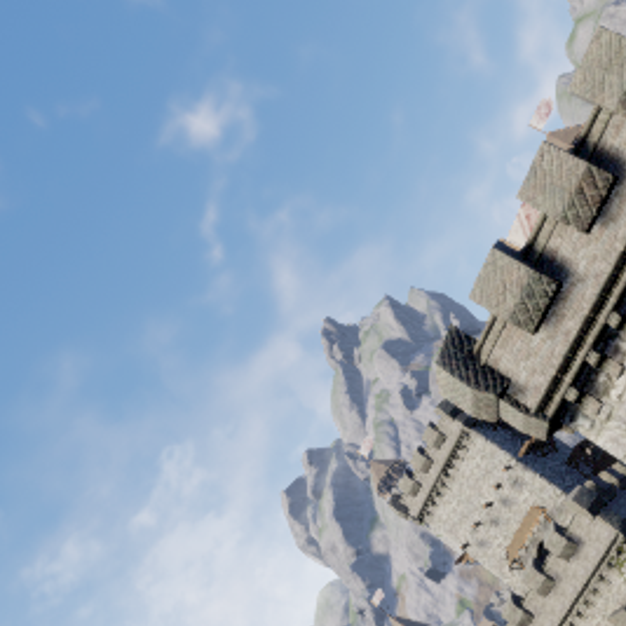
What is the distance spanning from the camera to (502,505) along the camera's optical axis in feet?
191

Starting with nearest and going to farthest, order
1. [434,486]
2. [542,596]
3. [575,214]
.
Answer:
1. [575,214]
2. [542,596]
3. [434,486]

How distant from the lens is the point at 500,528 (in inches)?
2298

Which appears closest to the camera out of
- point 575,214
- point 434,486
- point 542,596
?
point 575,214

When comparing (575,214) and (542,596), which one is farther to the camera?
(542,596)

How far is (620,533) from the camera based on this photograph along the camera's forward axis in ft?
135

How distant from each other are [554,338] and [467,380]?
7.67 ft

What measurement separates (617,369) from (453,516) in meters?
48.1

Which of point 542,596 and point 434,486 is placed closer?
point 542,596

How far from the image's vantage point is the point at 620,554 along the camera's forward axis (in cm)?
4155

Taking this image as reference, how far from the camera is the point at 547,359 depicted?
1692 centimetres

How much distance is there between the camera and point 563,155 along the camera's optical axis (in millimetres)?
16142

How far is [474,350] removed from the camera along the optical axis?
18161 mm

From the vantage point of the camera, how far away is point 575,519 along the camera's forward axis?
43150 millimetres

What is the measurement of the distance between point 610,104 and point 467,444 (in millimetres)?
47814

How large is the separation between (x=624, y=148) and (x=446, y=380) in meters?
6.75

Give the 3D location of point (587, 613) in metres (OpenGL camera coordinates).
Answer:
(17.40, -18.81, -42.99)

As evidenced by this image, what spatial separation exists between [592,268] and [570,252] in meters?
0.63

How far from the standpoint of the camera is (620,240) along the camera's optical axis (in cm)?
1583

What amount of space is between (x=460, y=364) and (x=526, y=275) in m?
2.81

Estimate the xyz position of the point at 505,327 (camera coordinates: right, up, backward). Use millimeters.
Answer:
(4770, -338, -17615)

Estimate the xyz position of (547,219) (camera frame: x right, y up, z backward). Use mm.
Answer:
(5555, 2162, -16990)
